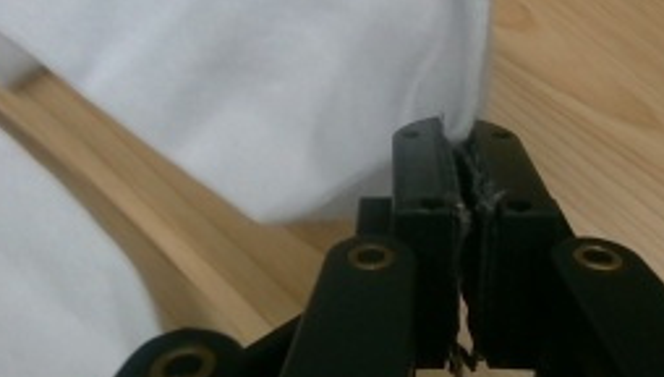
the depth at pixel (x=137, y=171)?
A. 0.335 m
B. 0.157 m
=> B
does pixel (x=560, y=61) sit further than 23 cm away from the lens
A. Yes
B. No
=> B
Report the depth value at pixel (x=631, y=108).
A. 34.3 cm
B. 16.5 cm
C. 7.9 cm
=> B
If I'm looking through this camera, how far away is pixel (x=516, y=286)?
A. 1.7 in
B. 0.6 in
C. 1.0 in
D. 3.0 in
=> D
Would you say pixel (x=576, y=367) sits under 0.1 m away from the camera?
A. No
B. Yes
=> B
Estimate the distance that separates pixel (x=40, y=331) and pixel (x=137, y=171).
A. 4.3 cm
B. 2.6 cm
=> A
